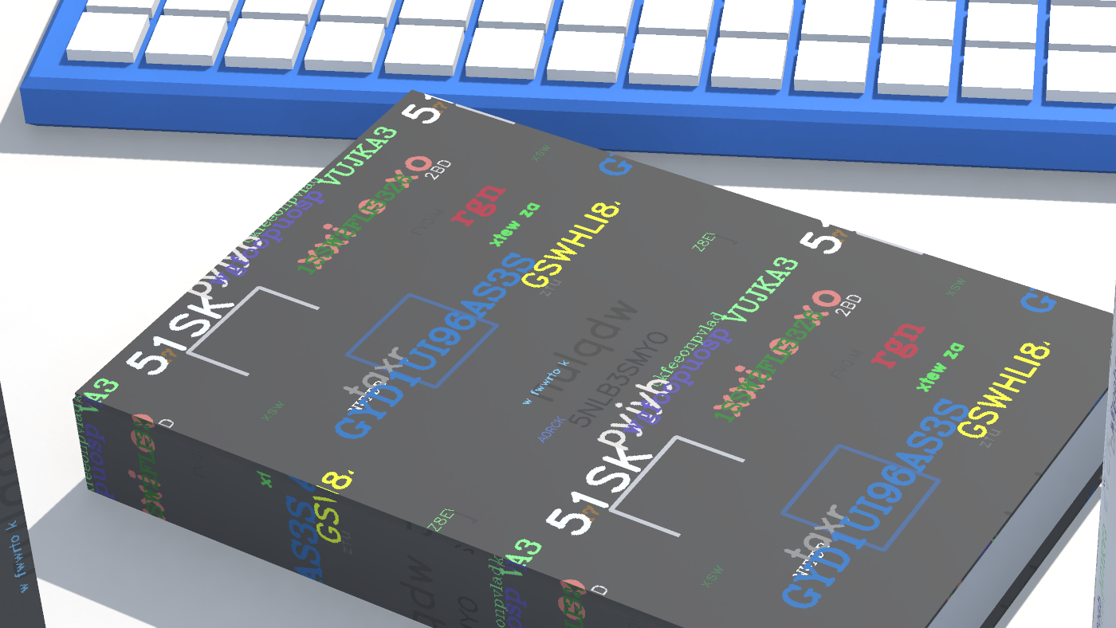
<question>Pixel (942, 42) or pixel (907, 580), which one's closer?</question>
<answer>pixel (907, 580)</answer>
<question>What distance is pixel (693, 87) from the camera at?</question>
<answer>about 79.0 cm</answer>
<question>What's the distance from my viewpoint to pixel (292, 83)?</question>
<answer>about 79.9 cm</answer>
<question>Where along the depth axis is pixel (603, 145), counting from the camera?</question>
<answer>about 79.3 cm</answer>
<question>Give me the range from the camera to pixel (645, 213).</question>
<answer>about 73.4 cm</answer>
